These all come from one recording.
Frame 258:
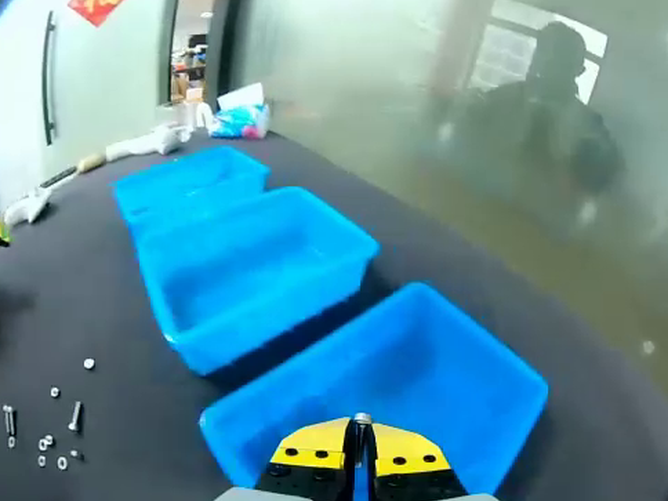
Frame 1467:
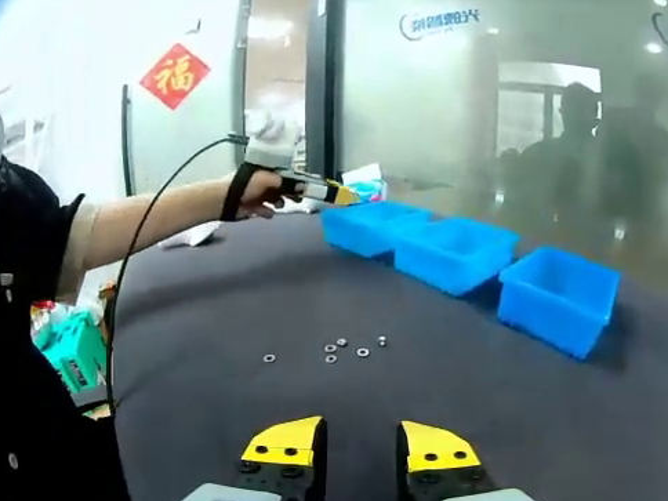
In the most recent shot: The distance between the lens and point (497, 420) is 0.147 meters.
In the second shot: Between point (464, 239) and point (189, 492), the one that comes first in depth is point (189, 492).
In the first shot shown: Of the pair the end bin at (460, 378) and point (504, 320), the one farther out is point (504, 320).
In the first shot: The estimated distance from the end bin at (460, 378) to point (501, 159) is 0.258 meters.
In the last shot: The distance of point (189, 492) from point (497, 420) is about 0.200 meters.
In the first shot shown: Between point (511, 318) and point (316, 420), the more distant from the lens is point (511, 318).
